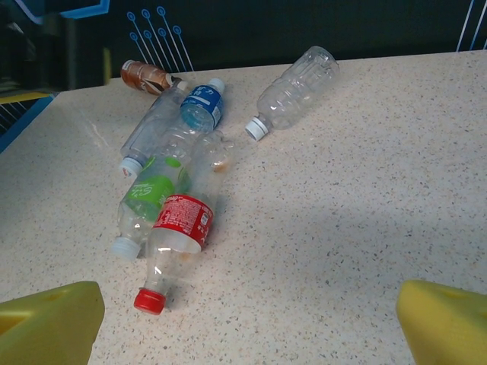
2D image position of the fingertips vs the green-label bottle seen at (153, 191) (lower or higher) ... lower
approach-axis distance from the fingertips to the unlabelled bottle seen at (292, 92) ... 37.8 cm
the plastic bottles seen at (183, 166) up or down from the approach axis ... down
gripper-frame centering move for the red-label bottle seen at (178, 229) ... left: 7.4 cm and down: 11.4 cm
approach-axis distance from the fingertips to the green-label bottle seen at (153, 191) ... 26.2 cm
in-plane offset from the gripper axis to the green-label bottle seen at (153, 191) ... left: 11.7 cm and down: 9.9 cm
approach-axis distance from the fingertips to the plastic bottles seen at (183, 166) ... 30.9 cm
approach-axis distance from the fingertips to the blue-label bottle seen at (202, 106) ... 40.1 cm
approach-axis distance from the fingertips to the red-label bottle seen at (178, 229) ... 20.1 cm
